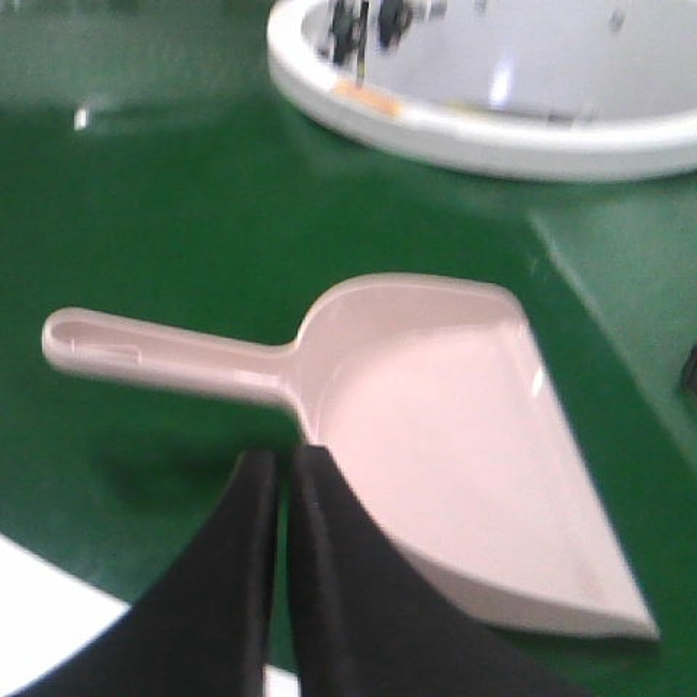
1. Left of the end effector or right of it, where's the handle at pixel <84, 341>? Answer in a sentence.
The lateral correction needed for the handle at pixel <84, 341> is to the left.
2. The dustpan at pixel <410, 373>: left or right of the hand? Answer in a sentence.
From the hand's current position, the dustpan at pixel <410, 373> is to the right.
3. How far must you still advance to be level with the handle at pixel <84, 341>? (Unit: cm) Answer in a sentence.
Looking down the gripper's axis, the fingertips are behind the handle at pixel <84, 341> by 22.0 cm.
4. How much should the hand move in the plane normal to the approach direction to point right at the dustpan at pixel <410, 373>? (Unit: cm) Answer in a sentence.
The alignment correction needed for the dustpan at pixel <410, 373> in the gripper's own frame is 8.5 cm right and 12.6 cm down.
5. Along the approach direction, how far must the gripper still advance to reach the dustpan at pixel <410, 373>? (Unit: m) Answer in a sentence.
Along the gripper's pointing direction, the dustpan at pixel <410, 373> lies ahead of the fingertips by 0.302 m.
